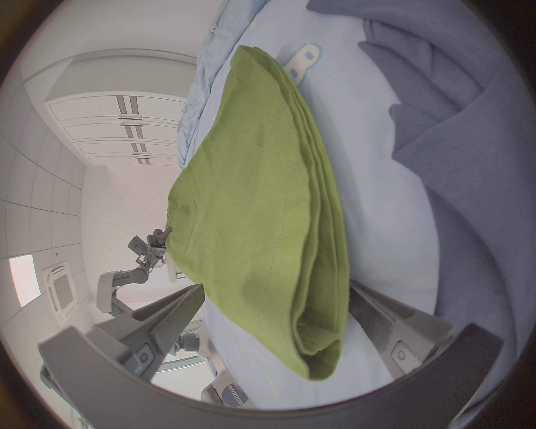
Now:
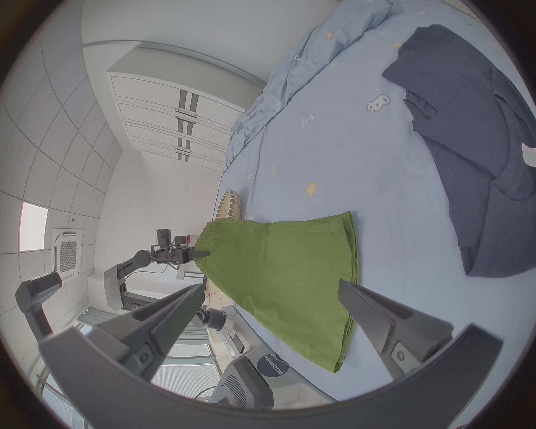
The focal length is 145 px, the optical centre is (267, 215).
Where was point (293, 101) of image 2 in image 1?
[214, 86]
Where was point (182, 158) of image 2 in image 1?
[142, 162]
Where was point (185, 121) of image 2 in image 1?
[132, 126]
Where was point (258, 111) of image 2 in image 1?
[188, 105]
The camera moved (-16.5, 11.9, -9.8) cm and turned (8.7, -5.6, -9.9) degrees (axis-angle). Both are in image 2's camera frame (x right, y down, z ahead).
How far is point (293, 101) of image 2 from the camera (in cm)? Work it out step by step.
Match in image 1: (214, 86)
Lens distortion: too large to triangulate
Depth by eye ≈ 49.4 cm
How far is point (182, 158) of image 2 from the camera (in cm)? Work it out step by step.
Match in image 1: (142, 162)
Lens distortion: too large to triangulate
Depth by eye ≈ 215.5 cm
